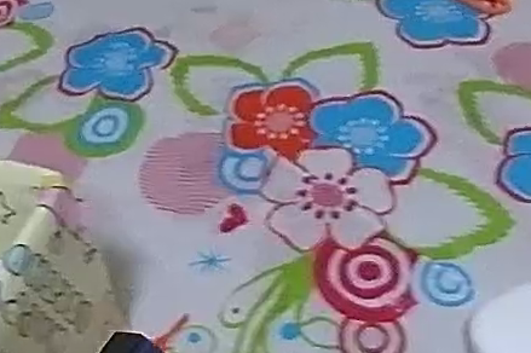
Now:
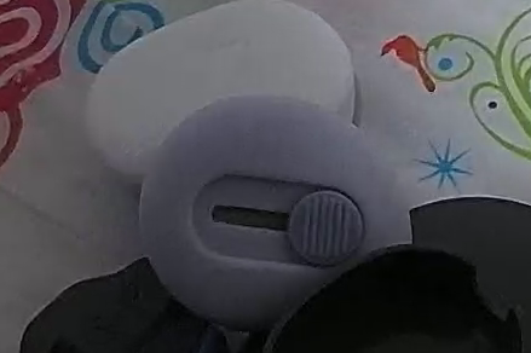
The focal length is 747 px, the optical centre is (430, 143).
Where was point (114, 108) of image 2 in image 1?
[488, 334]
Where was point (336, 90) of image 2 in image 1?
out of view
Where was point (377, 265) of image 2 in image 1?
out of view
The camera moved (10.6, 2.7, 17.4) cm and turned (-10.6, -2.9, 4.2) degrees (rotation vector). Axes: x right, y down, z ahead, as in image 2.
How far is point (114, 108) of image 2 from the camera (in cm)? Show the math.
Same point in image 1: (488, 334)
Lens distortion: too large to triangulate
Estimated depth ≈ 13.7 cm
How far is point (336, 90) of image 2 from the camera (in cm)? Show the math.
Same point in image 1: out of view, so can't triangulate
Estimated depth ≈ 13.8 cm
